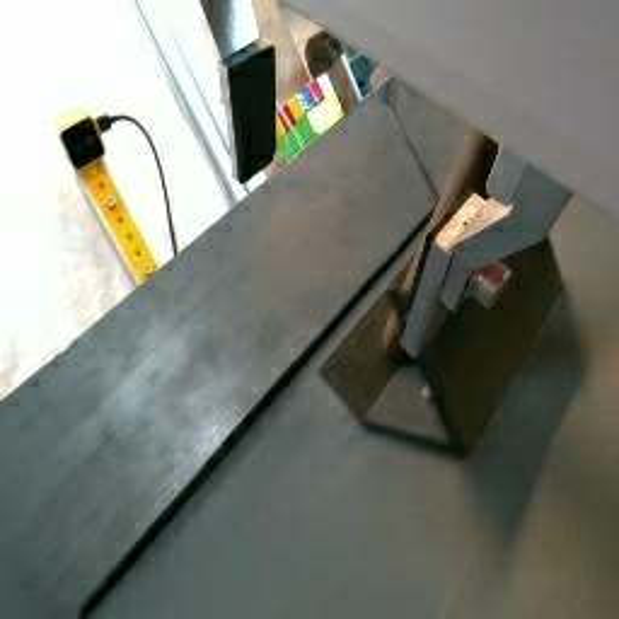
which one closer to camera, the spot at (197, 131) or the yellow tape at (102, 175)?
the yellow tape at (102, 175)
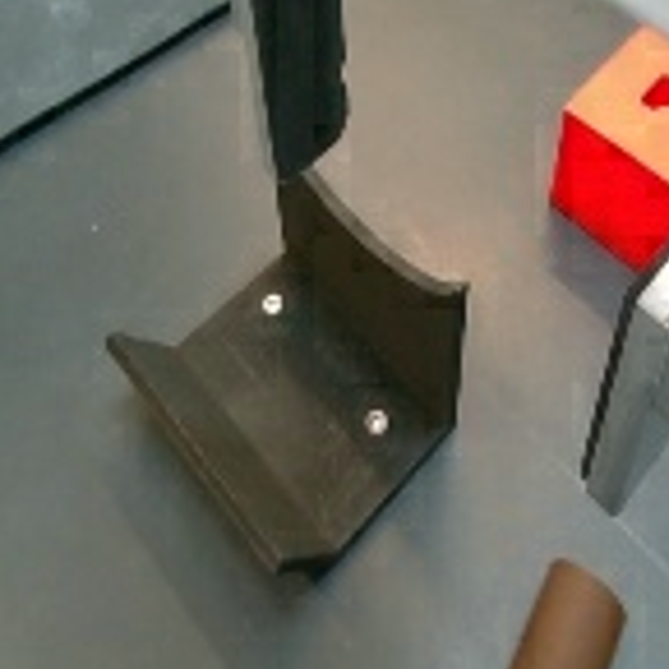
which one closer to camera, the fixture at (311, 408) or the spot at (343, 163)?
the fixture at (311, 408)
